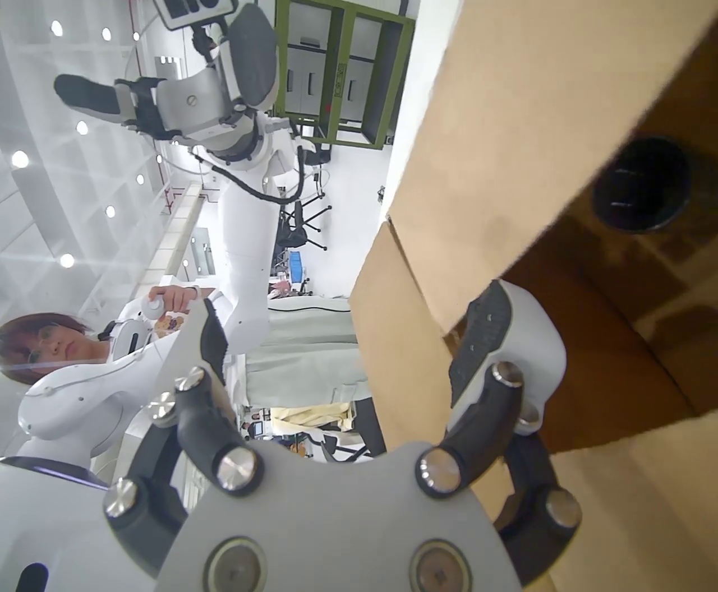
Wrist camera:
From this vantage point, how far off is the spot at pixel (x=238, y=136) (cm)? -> ~25.7 centimeters
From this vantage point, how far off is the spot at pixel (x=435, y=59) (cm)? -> ~36.4 centimeters
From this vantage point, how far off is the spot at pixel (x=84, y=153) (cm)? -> ~381.1 centimeters
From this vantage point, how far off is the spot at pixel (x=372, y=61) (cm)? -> ~142.3 centimeters
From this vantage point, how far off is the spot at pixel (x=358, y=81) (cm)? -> ~147.8 centimeters
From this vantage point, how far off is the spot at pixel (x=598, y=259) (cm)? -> ~20.1 centimeters
